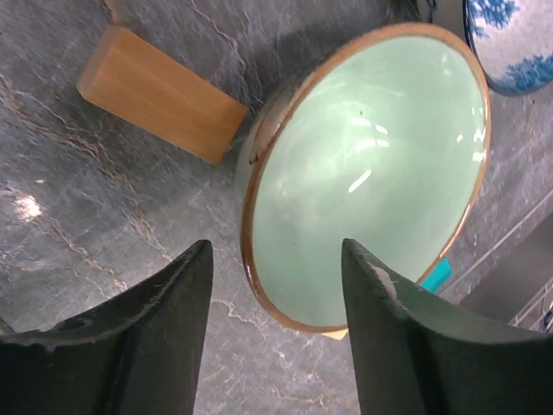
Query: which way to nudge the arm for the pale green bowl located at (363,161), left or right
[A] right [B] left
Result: A
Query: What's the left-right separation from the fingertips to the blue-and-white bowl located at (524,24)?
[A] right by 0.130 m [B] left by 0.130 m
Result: A
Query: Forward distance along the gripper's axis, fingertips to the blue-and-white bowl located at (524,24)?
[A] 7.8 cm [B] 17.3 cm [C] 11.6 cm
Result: C
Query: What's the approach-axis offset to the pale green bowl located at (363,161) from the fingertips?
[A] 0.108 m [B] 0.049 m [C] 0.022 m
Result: B
